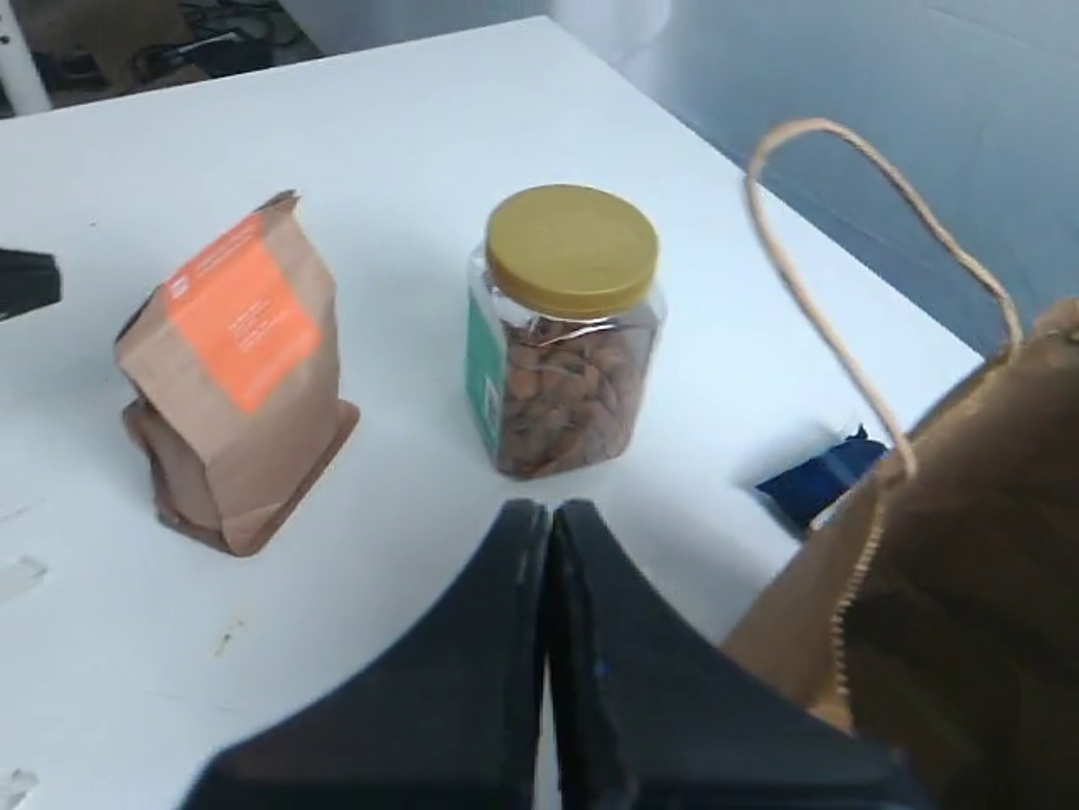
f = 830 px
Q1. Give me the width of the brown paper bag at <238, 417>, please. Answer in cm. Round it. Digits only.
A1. 12

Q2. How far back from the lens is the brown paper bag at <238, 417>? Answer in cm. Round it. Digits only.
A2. 42

